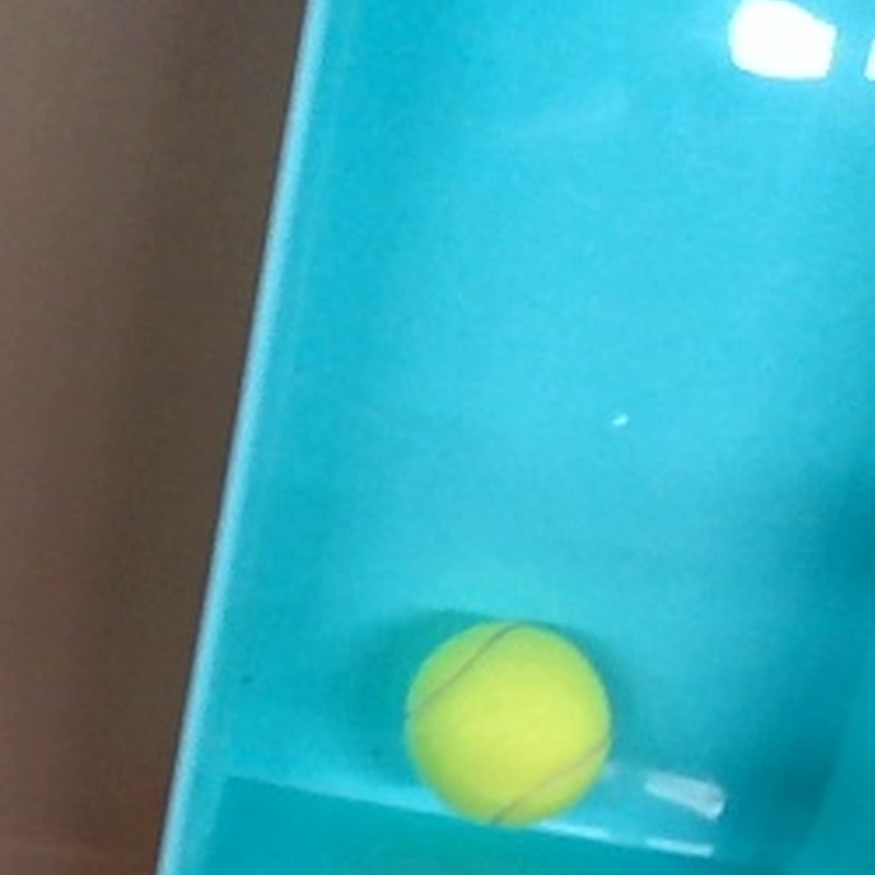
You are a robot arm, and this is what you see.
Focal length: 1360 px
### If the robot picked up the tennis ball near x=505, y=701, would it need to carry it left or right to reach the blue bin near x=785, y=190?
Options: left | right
right

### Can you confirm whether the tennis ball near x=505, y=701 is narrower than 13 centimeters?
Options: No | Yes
Yes

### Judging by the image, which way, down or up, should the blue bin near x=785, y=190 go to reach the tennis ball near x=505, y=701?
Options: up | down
down

